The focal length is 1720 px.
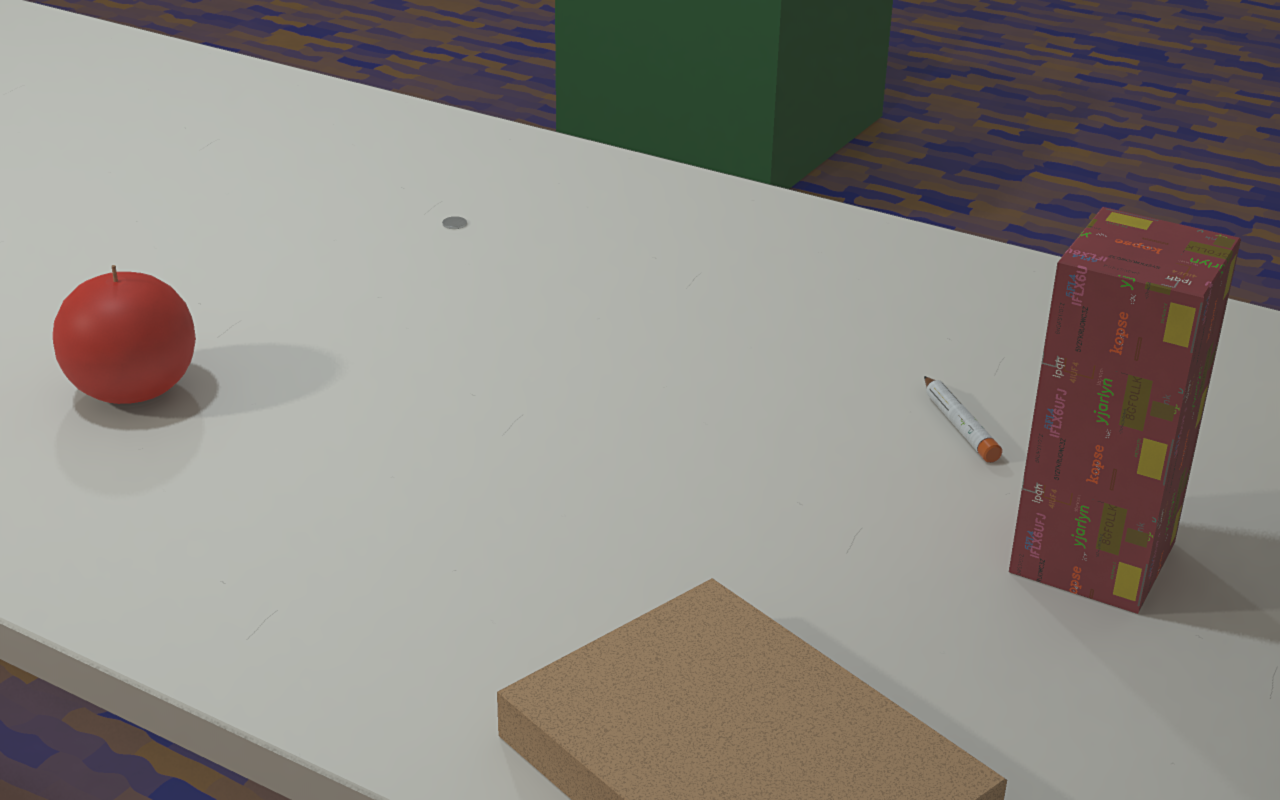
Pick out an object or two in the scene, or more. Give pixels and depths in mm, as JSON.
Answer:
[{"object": "coin", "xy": [454, 222], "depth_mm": 1279}, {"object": "marker", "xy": [963, 420], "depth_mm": 1033}]

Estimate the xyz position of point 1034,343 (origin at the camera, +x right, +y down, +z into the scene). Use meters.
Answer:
(0.261, -0.037, 1.139)

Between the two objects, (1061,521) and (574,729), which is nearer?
(574,729)

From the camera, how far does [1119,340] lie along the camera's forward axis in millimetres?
827

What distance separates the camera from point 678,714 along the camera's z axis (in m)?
0.778

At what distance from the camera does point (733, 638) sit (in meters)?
0.825

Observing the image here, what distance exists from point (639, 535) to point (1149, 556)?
0.269m

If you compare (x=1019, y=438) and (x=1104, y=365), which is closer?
(x=1104, y=365)

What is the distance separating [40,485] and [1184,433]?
62.6 cm

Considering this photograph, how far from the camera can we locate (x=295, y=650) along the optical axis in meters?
0.857

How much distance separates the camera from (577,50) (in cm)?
295.6

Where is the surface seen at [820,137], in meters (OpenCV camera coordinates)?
(0.316, -0.460, 3.009)

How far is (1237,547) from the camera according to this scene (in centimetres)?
94.5

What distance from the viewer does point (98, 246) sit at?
4.068ft

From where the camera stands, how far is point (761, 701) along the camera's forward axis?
2.581 ft

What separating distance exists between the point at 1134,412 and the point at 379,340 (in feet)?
1.657

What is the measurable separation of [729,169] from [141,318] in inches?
77.64

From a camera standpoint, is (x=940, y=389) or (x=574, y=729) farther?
(x=940, y=389)
